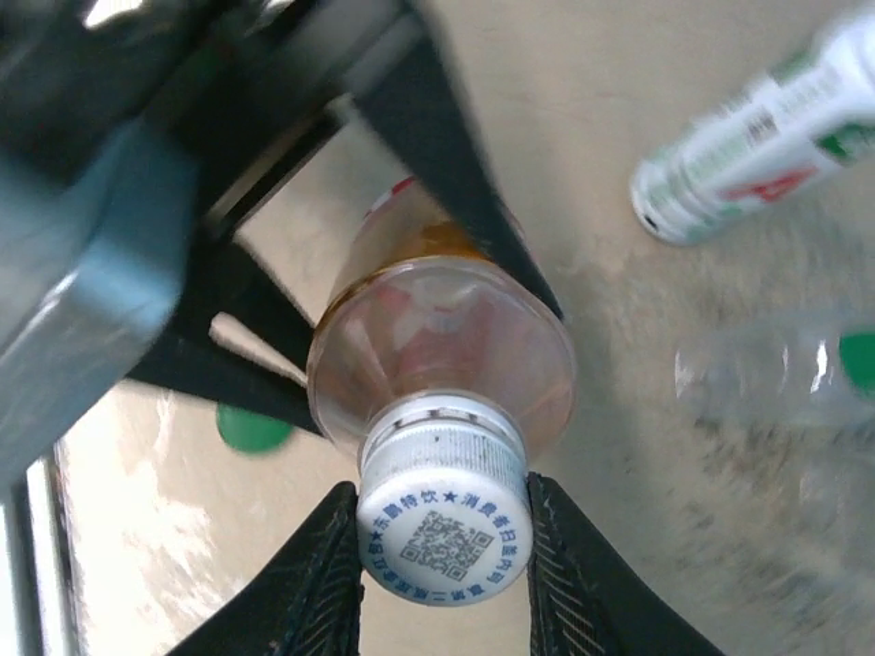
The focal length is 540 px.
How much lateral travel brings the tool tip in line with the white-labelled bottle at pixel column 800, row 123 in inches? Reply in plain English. 6.5 inches to the right, approximately.
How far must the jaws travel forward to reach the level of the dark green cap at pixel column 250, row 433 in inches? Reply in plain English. 6.2 inches along the approach axis.
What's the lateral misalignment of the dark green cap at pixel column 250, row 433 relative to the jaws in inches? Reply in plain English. 4.1 inches to the left, more or less.
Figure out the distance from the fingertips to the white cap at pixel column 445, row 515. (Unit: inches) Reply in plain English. It measures 0.7 inches.
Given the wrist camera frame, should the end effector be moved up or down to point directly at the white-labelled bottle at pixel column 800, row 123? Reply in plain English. Move up in the image.
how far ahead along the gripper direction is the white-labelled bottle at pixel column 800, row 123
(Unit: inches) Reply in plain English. 7.7 inches forward.
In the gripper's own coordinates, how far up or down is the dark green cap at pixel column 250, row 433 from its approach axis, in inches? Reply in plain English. Move 4.5 inches down.
